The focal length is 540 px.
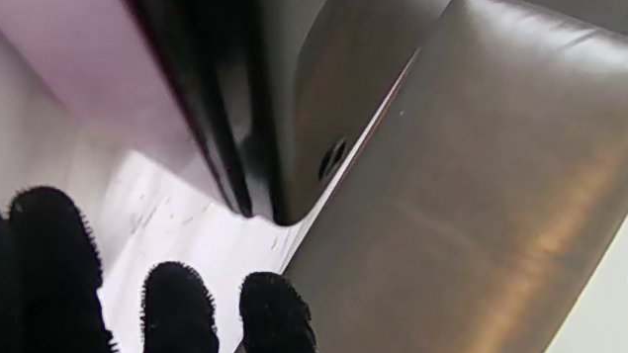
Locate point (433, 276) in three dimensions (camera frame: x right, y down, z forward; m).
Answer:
(0.088, 0.076, 0.423)

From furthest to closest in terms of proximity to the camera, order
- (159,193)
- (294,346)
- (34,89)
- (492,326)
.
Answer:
(492,326)
(159,193)
(34,89)
(294,346)

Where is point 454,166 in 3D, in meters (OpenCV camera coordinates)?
(0.106, -0.006, 0.455)

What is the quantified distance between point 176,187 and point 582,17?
394 mm

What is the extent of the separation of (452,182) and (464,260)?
0.206ft

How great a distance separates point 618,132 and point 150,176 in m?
0.373

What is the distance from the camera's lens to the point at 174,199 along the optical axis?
229mm

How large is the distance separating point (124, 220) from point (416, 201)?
29.0cm

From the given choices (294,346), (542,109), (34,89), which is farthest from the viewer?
(542,109)

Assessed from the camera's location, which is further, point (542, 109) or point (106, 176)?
point (542, 109)

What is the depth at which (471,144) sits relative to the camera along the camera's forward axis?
0.460 m

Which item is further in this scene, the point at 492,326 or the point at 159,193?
the point at 492,326

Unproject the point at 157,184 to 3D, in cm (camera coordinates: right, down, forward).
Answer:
(-6.3, 0.3, 21.3)

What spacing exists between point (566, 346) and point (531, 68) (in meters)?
0.217

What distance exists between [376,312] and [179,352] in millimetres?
333

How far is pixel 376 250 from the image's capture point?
17.18 inches

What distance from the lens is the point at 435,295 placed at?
0.417m

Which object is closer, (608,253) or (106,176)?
(106,176)

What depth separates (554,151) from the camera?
449 mm

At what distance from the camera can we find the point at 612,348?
0.394m

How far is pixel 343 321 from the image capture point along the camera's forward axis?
41.7 cm

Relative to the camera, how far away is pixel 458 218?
43.8 centimetres

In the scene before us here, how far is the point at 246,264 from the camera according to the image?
1.161ft
